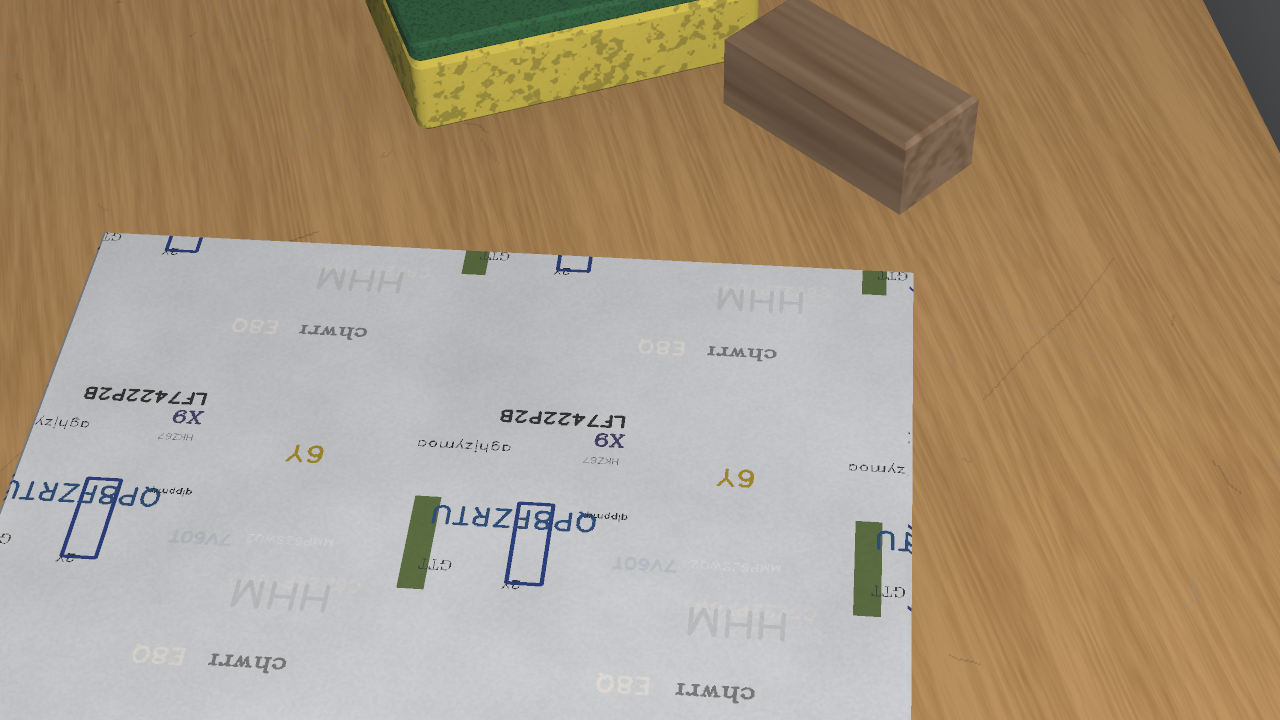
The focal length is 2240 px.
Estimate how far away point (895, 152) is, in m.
0.559
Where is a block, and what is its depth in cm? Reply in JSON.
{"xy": [850, 103], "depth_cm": 56.6}
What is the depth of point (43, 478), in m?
0.426
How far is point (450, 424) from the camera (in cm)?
43.4
